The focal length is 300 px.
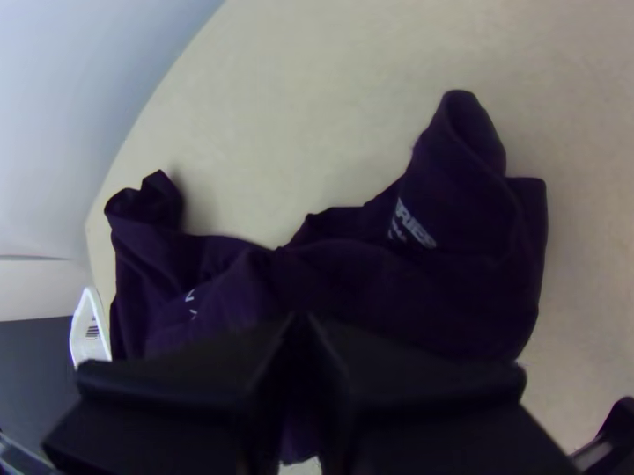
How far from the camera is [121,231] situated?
9.17 inches

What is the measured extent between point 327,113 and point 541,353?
0.216 metres

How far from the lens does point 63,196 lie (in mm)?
527

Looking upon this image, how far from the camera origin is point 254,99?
0.249 m

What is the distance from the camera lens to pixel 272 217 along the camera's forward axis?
0.233 meters

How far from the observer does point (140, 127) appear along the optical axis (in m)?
0.368

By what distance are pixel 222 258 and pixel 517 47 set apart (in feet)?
0.921

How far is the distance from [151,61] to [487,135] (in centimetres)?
52.5

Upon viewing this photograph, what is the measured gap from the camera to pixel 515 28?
0.447 feet

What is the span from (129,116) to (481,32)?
1.913 feet

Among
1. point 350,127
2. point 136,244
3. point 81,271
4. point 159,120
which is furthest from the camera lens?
point 81,271

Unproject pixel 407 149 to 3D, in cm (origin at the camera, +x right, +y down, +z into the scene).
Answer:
(5.7, -5.6, 18.1)

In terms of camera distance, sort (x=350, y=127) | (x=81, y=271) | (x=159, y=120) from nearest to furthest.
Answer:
(x=350, y=127), (x=159, y=120), (x=81, y=271)

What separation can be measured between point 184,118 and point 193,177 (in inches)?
3.20

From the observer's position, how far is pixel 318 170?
21.3cm

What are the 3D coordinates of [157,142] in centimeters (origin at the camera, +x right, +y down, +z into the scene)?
(-20.2, -12.2, 33.6)

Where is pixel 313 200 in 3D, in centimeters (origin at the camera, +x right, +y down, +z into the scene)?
(-0.3, -2.7, 21.5)

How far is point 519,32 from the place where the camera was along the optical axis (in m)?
0.135

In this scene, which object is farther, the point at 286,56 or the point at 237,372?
the point at 286,56

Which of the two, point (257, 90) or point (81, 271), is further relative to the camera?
point (81, 271)

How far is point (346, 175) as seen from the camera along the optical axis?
20.2 centimetres

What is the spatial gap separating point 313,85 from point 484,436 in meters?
0.238

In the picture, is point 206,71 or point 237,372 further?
point 206,71
